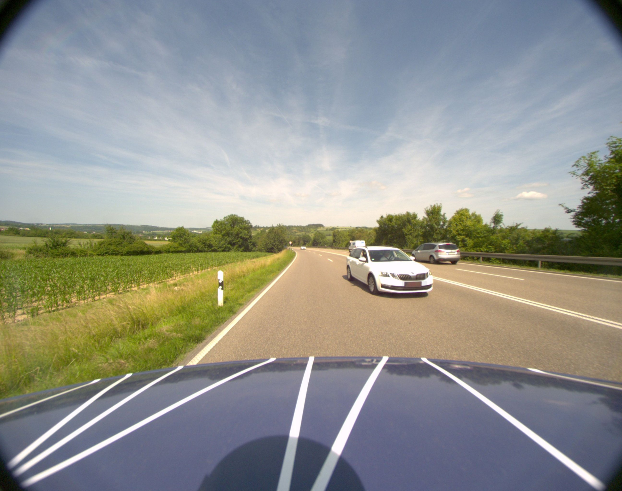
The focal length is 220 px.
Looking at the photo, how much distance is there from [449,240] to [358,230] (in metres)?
39.4

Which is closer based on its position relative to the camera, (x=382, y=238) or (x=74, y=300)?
(x=74, y=300)

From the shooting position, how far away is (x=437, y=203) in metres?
28.1

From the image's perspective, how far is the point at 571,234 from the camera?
14878 mm

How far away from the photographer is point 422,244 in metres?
32.9

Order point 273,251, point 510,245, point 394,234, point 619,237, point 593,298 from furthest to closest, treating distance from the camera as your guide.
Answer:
1. point 273,251
2. point 394,234
3. point 510,245
4. point 619,237
5. point 593,298

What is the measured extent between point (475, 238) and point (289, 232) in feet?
196

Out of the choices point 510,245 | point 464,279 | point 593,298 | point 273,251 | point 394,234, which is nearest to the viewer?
point 593,298

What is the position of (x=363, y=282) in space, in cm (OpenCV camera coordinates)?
(179, 120, 770)

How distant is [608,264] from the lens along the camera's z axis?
9.17 metres

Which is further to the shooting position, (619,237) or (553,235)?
(553,235)

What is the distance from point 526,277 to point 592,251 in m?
4.80

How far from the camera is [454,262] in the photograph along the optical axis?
13937mm

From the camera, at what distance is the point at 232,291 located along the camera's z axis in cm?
797

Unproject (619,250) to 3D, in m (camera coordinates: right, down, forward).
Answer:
(14.38, 0.10, 10.23)

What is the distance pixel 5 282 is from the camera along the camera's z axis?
1259 centimetres

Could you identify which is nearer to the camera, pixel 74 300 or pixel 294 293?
pixel 294 293

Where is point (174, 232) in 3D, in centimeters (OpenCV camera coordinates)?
(-2951, -333, 4678)

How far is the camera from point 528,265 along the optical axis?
14.8 meters

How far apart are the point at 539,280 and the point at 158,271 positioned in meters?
23.0

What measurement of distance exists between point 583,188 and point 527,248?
23.9 feet

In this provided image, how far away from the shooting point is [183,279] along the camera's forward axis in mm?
14960

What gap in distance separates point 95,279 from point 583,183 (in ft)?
87.7
